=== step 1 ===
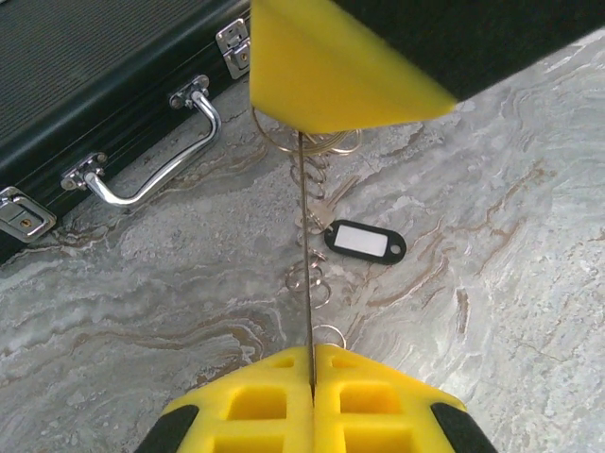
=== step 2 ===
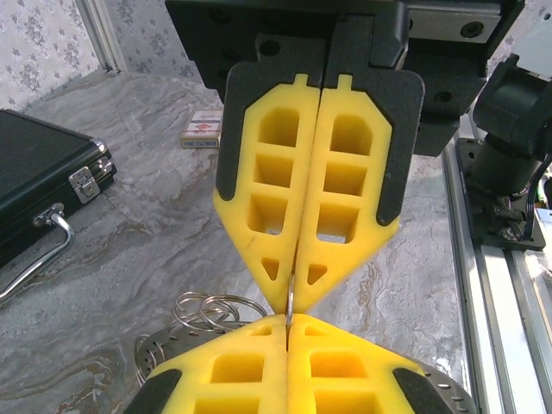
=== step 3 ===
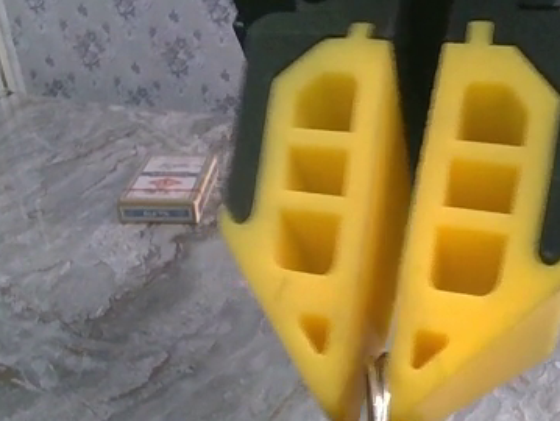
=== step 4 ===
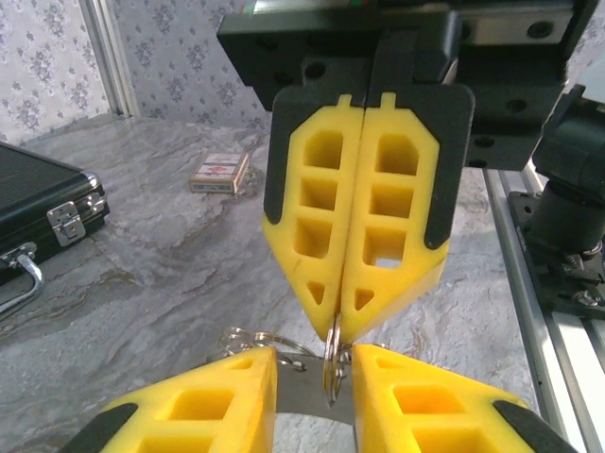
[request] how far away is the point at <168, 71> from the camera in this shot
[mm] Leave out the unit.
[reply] 742
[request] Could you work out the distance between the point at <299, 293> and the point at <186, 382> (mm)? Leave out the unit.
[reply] 38
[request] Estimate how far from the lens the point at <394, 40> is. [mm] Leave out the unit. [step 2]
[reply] 88
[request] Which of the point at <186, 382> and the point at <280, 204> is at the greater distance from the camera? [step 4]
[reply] point at <280, 204>
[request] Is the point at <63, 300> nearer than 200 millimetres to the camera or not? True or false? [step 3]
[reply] False.
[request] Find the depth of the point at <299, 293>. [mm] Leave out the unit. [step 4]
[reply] 101
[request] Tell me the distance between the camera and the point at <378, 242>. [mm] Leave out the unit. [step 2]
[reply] 88
